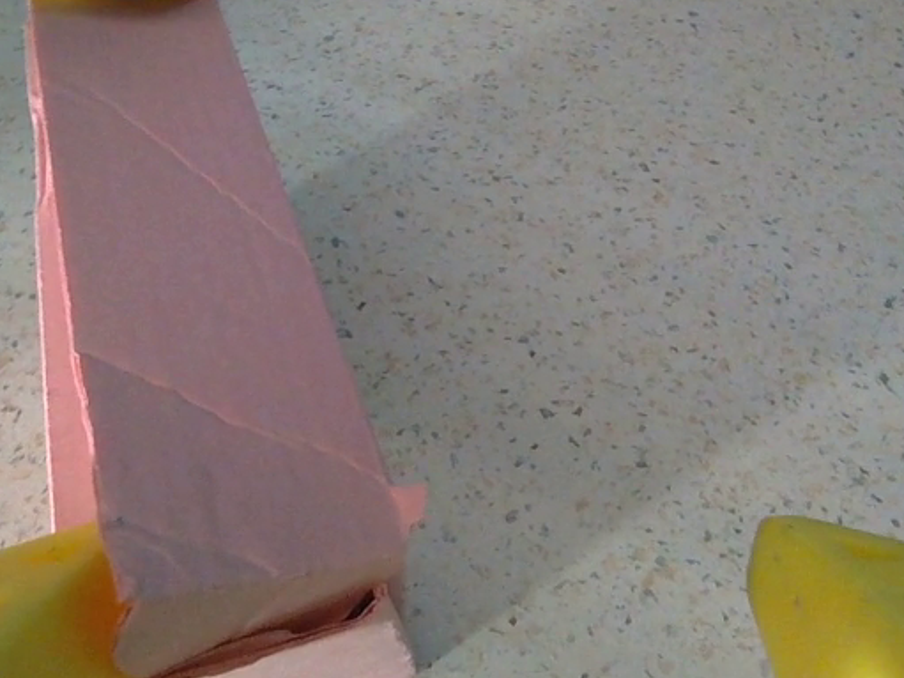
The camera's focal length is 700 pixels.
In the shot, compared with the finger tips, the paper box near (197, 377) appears higher.
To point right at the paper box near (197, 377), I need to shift 3.5 centimetres left and 2.1 centimetres up.
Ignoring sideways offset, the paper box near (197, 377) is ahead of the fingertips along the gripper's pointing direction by 1.1 centimetres.
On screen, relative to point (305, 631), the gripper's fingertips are higher.
